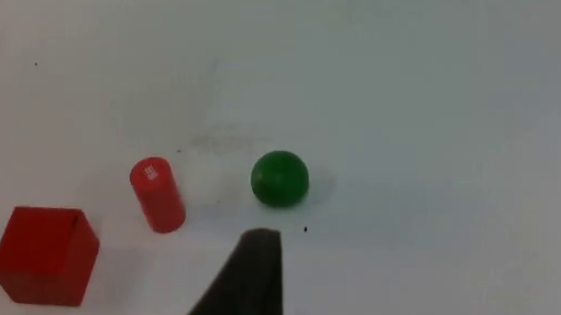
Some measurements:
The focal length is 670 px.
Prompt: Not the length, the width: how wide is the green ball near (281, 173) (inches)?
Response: about 1.7 inches

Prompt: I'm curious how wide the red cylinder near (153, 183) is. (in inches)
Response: about 1.1 inches

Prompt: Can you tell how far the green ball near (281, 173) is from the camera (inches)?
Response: about 19.4 inches

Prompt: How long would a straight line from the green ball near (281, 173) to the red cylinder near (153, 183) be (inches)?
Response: about 3.6 inches

